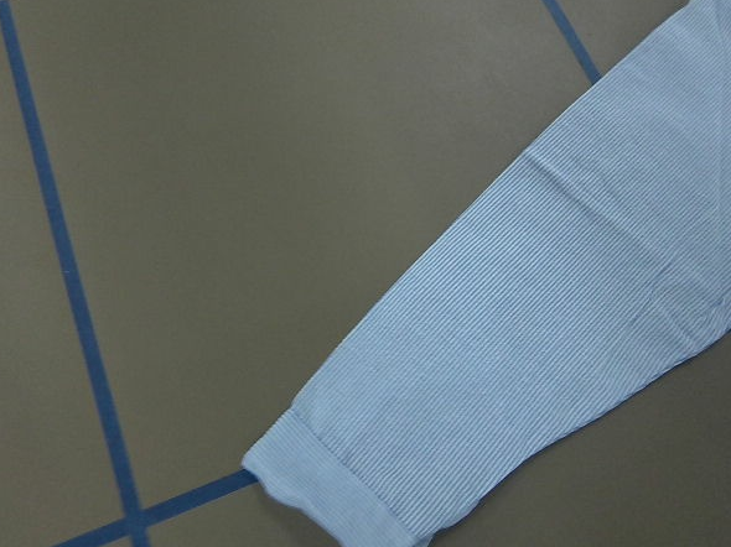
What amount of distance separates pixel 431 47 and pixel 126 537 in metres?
0.391

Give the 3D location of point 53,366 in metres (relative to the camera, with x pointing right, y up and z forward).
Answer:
(-0.193, -0.058, 0.355)

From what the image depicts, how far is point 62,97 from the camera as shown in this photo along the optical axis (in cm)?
41.0

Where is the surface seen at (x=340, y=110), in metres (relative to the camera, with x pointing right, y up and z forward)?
(-0.019, 0.119, 0.419)

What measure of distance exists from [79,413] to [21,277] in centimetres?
9.9

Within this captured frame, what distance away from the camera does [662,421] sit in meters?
0.367

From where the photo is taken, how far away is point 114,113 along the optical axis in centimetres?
40.8

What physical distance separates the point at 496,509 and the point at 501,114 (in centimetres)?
27.1

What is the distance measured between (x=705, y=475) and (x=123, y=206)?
1.355 feet

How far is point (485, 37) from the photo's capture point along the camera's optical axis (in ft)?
1.459

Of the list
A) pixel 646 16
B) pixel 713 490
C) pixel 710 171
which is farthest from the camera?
pixel 646 16

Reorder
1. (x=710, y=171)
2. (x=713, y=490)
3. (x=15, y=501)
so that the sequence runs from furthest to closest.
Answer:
(x=710, y=171) > (x=713, y=490) > (x=15, y=501)

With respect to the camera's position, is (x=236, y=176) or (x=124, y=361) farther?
(x=236, y=176)

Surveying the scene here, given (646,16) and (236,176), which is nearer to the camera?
(236,176)

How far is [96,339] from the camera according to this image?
1.187 ft

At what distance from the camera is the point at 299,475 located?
0.339m

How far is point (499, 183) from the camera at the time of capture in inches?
16.08

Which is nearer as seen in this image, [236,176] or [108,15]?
[236,176]

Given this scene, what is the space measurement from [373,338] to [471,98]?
0.641 ft

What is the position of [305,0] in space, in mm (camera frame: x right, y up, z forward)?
(-47, 212, 446)

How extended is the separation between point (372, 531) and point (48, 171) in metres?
0.317

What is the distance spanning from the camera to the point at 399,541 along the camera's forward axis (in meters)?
0.329

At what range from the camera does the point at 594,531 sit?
345 millimetres
